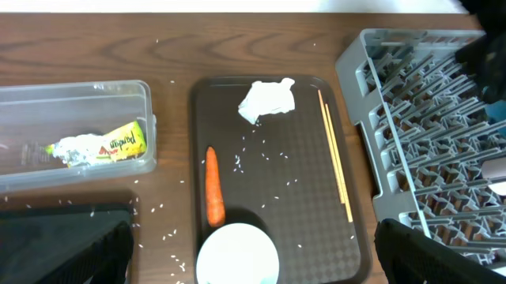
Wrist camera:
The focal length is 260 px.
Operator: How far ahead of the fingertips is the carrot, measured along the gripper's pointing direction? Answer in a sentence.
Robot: The forward distance from the fingertips along the tool axis to the carrot is 257 millimeters.
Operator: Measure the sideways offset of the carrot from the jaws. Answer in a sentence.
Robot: Centering the tool tip on the carrot calls for a sideways translation of 64 millimeters to the left.
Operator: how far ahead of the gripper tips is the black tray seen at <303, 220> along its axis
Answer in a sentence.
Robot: The forward offset of the black tray seen at <303, 220> from the gripper's fingertips along the tool axis is 277 millimeters.
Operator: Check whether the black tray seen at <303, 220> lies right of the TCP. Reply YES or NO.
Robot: YES
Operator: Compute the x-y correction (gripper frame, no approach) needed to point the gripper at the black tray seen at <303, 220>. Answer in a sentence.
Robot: It's 85 millimeters to the right and 253 millimeters down in the gripper's frame.
